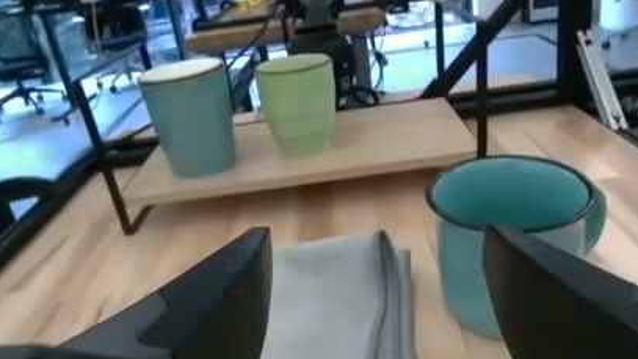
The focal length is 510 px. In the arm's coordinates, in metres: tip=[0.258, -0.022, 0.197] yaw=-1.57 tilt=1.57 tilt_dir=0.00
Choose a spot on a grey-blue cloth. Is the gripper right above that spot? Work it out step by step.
Grey-blue cloth: pixel (339, 344)
Spot straight below the gripper: below the image
Offset right in the image ~ -0.025 m
Offset up in the image ~ 0.191 m
Image right, in the arm's axes = (cos(yaw), sin(yaw)) = (cos(-1.57), sin(-1.57)) = (0.001, -1.000)
Image up, in the arm's axes = (-sin(yaw), cos(yaw)) = (1.000, 0.001)
Move = offset right * image right + offset up * image up = -0.025 * (0.001, -1.000) + 0.191 * (1.000, 0.001) = (0.191, 0.025) m
Goal = tip + move = (0.258, -0.022) + (0.191, 0.025) = (0.449, 0.003) m
Length of the move = sqrt(0.191**2 + 0.025**2) = 0.193 m
Lined up (within 0.02 m)? 0.193 >= 0.02, so no
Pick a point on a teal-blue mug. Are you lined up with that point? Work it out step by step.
Teal-blue mug: pixel (519, 192)
Spot straight below the gripper: below the image
Offset right in the image ~ 0.123 m
Offset up in the image ~ 0.260 m
Image right, in the arm's axes = (cos(yaw), sin(yaw)) = (cos(-1.57), sin(-1.57)) = (0.001, -1.000)
Image up, in the arm's axes = (-sin(yaw), cos(yaw)) = (1.000, 0.001)
Move = offset right * image right + offset up * image up = 0.123 * (0.001, -1.000) + 0.260 * (1.000, 0.001) = (0.260, -0.123) m
Goal = tip + move = (0.258, -0.022) + (0.260, -0.123) = (0.518, -0.145) m
Length of the move = sqrt(0.260**2 + (-0.123)**2) = 0.288 m
Lined up (within 0.02 m)? 0.288 >= 0.02, so no
